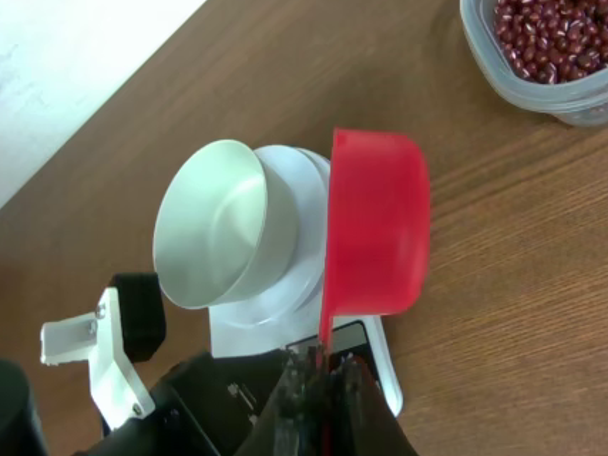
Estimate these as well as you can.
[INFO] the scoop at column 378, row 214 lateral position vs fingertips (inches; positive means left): -0.4
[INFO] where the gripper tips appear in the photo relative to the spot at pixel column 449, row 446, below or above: above
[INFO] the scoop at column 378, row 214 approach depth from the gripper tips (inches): 0.7
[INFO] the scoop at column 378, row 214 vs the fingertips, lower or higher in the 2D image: higher
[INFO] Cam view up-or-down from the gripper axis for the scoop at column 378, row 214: up
